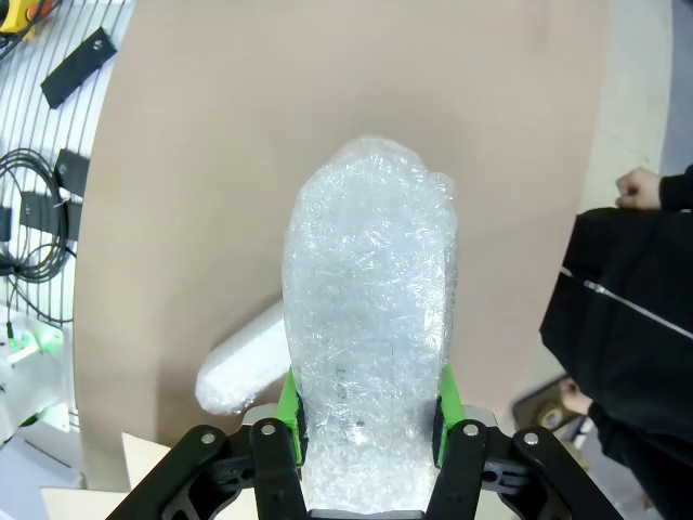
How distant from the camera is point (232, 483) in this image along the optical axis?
3.75 inches

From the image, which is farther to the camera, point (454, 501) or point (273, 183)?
point (273, 183)

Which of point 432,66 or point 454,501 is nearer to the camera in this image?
point 454,501

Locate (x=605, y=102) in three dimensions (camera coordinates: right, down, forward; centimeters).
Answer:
(105.0, -67.2, 124.4)

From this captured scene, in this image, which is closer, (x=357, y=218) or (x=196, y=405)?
(x=357, y=218)

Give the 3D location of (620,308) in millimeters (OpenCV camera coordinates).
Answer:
(371, 54, 438)

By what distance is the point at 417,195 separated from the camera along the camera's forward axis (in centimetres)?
11.4

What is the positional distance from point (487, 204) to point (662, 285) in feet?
0.85

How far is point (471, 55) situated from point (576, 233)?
16.15 inches

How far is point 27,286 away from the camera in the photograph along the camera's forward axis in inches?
21.75

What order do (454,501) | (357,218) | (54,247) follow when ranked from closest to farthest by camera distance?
(454,501) < (357,218) < (54,247)

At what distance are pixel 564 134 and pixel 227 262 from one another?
0.43m

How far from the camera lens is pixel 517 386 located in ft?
1.59

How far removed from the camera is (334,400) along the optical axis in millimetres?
122

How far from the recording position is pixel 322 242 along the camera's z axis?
114mm

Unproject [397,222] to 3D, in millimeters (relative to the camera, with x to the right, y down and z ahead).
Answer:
(15, -13, 112)

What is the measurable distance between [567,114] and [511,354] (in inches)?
12.46

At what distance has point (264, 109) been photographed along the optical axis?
0.39 metres

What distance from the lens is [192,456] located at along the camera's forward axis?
0.09m

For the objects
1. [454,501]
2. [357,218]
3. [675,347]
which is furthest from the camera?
[675,347]

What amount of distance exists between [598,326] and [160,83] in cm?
64.4

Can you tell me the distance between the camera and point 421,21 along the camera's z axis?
377 millimetres

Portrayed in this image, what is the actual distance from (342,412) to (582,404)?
0.64 metres
